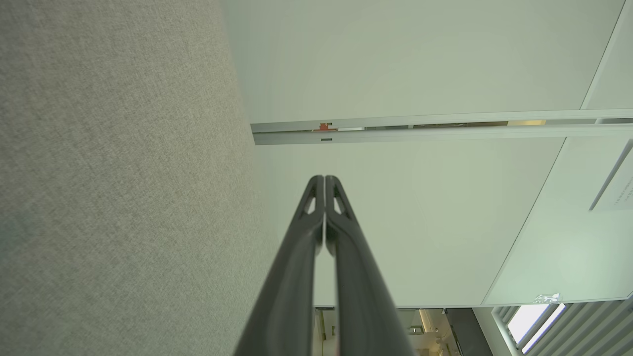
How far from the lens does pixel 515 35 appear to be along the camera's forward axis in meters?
0.50
